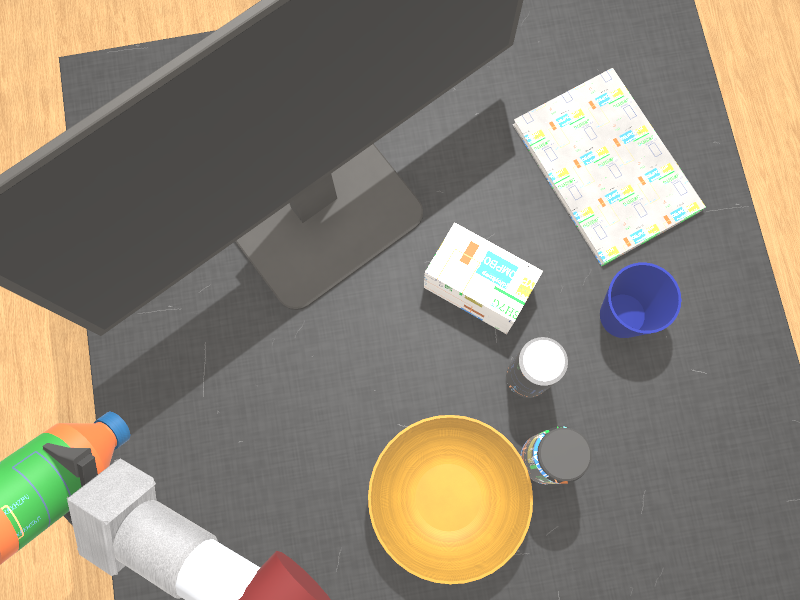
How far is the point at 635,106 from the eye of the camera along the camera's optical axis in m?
1.102

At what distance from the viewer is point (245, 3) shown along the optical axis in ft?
6.538

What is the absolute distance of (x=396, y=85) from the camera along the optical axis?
88.4cm

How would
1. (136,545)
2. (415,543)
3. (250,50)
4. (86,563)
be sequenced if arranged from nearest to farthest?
1. (136,545)
2. (250,50)
3. (415,543)
4. (86,563)

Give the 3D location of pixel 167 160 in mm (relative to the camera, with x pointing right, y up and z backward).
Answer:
(-195, 117, -709)

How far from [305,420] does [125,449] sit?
0.222m

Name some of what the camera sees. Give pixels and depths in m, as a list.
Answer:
- can [537, 367]: 0.910 m
- bowl [450, 499]: 1.008 m

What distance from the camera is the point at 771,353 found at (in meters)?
1.045

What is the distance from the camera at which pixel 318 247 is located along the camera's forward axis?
1.072m

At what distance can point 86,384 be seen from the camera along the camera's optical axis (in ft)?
5.902

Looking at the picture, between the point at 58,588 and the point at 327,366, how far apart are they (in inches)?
40.29

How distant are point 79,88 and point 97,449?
639 millimetres

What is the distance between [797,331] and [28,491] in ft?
5.347

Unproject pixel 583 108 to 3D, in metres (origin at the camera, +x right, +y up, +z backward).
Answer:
(0.240, 0.250, -1.103)

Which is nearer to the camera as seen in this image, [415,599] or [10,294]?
[415,599]

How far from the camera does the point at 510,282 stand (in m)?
0.987

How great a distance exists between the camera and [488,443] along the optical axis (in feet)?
3.260
